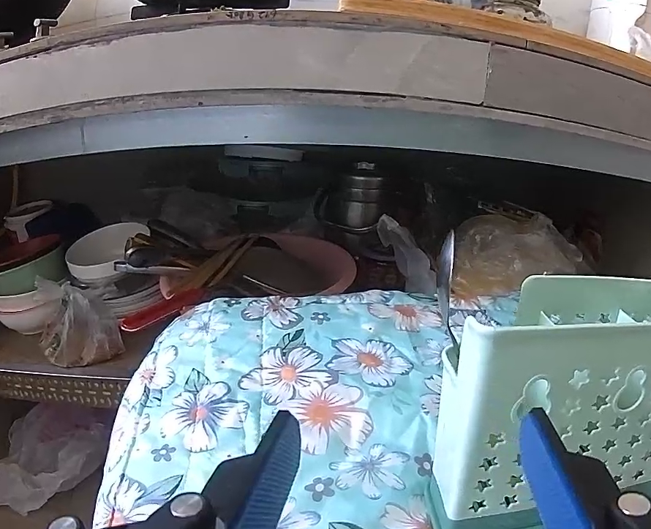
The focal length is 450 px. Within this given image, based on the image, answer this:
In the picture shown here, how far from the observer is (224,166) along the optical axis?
785mm

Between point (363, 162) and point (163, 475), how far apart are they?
0.70m

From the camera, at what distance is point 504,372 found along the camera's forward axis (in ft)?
0.58

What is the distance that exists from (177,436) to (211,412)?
0.03 m

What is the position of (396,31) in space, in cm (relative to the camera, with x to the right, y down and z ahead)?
(4.9, -18.9, 32.5)

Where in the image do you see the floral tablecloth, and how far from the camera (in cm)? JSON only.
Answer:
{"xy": [336, 368], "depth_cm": 35.1}

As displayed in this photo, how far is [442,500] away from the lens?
0.22 metres

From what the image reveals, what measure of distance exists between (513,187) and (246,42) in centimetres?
70.7

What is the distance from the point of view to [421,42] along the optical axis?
32.8 cm

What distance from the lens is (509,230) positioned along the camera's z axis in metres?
0.56

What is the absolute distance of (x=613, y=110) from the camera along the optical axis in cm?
34.1

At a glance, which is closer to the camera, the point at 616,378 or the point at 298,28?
the point at 616,378

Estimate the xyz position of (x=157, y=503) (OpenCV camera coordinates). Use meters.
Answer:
(-0.110, 0.140, 0.234)

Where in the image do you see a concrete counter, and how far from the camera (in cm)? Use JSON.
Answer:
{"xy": [336, 84], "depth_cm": 34.1}

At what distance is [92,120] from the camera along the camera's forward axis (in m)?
0.37

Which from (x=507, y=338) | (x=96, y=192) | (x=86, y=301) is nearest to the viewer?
(x=507, y=338)

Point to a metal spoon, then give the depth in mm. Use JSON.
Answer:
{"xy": [447, 274], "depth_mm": 617}

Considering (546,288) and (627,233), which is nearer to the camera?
(546,288)

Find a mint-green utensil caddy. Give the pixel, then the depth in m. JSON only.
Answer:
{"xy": [586, 397], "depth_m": 0.184}

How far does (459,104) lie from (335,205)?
52.8 centimetres

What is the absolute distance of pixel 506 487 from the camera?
0.667 feet
